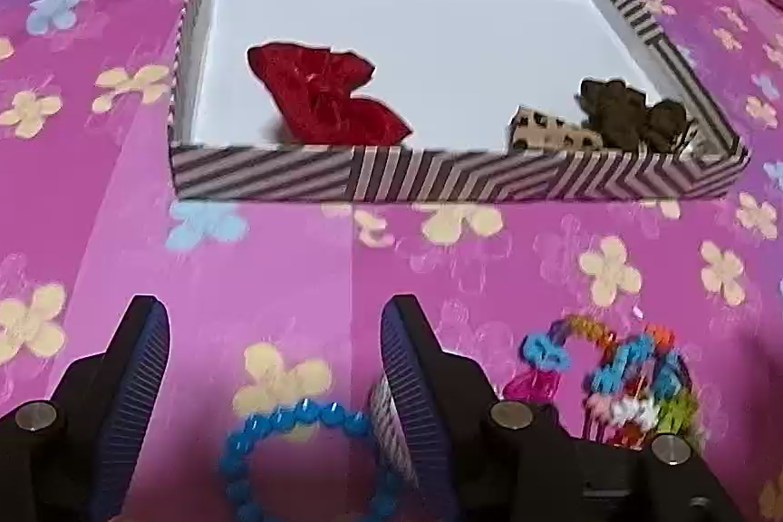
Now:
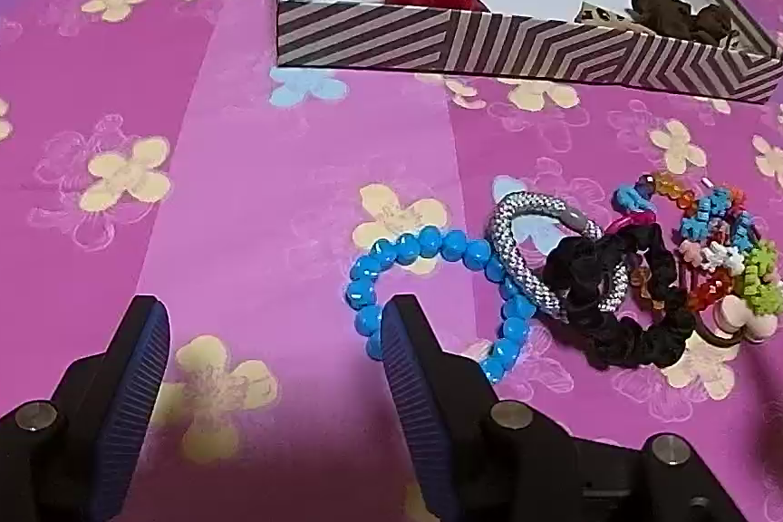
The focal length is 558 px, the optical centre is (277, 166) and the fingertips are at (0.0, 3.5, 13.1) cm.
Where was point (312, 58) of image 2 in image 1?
[211, 194]
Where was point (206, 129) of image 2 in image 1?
[101, 276]
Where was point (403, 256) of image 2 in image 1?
[280, 427]
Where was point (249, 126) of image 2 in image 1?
[143, 274]
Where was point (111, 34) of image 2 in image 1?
[22, 154]
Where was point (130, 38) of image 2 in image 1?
[40, 160]
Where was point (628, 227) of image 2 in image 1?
[528, 388]
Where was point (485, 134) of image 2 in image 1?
[387, 280]
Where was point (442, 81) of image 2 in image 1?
[351, 212]
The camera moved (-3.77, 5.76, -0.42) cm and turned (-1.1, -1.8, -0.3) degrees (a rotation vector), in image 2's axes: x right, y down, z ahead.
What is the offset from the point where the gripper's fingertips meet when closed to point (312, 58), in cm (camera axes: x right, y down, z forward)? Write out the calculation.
In image 1: (211, 194)
Lens distortion: small
Corrected for the turn = (211, 194) rotated by (1.1, 1.8, 0.3) degrees = (229, 183)
Shift in y = 183 - 58 = 125 px
Pixels from centre = 183 - 166 = 17 px
Depth = (focal length × move down - pixels from centre × move ahead) / shift = (558 × 5.76 - 17 × (-0.42)) / 125 = (3214.08 - (-7.14)) / 125 = 3221.22 / 125 = 25.8 cm
Right of the camera = (x - centre x) × depth / focal length = (312 - 277) × 25.8 / 558 = 1.6 cm
Down from the camera = (y - centre y) × depth / focal length = (58 - 166) × 25.8 / 558 = -5.0 cm
Offset = (right, down, depth) - fingertips = (1.6, -5.0, 25.8) - (0.0, 3.5, 13.1) = (1.6, -8.5, 12.7) cm
Between the fingers? no
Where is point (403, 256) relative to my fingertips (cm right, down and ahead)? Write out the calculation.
In image 1: (280, 427)
Lens distortion: too large to triangulate
Depth ≈ 18.8 cm
Right of the camera ≈ 4.4 cm
Down from the camera ≈ 3.1 cm
Offset = (right, down, depth) - fingertips = (4.4, 3.1, 18.8) - (0.0, 3.5, 13.1) = (4.4, -0.4, 5.7) cm
Between the fingers? no
